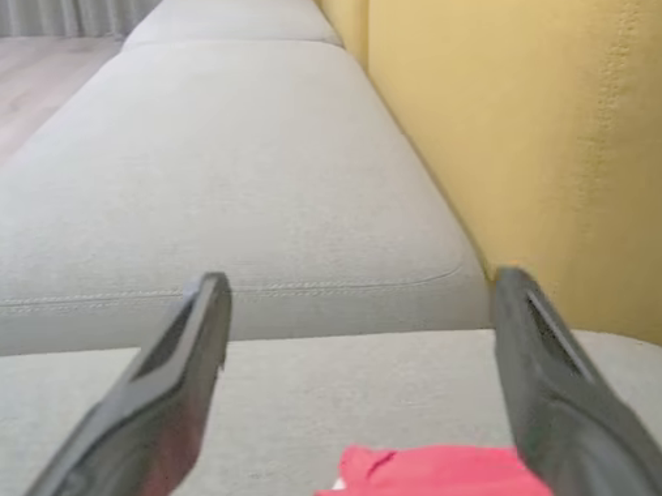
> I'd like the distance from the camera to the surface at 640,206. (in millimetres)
493 millimetres
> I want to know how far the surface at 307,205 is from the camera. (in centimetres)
65 centimetres
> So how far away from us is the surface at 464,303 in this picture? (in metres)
0.60 metres
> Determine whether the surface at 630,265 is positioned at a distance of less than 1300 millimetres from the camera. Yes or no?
Yes
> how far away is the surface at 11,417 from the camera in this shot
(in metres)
0.36 metres
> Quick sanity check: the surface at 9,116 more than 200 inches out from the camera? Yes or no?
No
